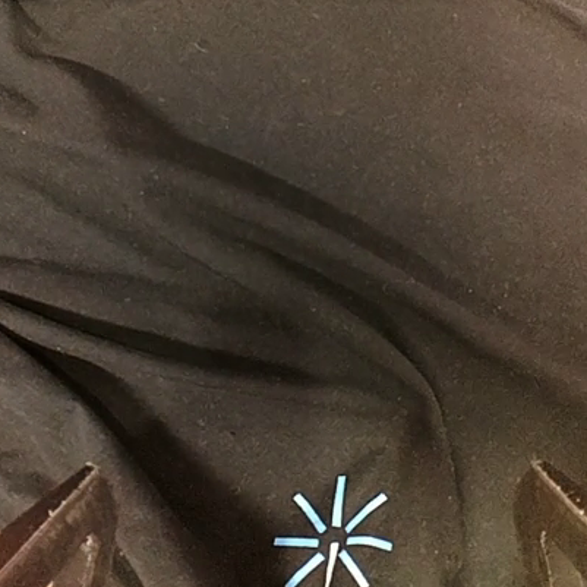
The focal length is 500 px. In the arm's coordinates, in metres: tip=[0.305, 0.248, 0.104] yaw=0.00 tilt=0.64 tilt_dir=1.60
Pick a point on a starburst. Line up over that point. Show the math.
Starburst: pixel (334, 545)
Where the gripper would land: (321, 432)
Gap right in the picture ~ 0.004 m
Gap up in the picture ~ -0.046 m
Picture right, in the arm's axes = (cos(yaw), sin(yaw)) = (cos(0.00), sin(0.00)) = (1.000, 0.000)
Picture up, in the arm's axes = (-sin(yaw), cos(yaw)) = (0.000, 1.000)
Move = gap right * picture right + gap up * picture up = 0.004 * (1.000, 0.000) + (-0.046) * (0.000, 1.000) = (0.004, -0.046) m
Goal = tip + move = (0.305, 0.248) + (0.004, -0.046) = (0.309, 0.202) m
Distance to move = sqrt(0.004**2 + (-0.046)**2) = 0.046 m
Lined up before moving (within 0.02 m)? 0.046 >= 0.02, so no
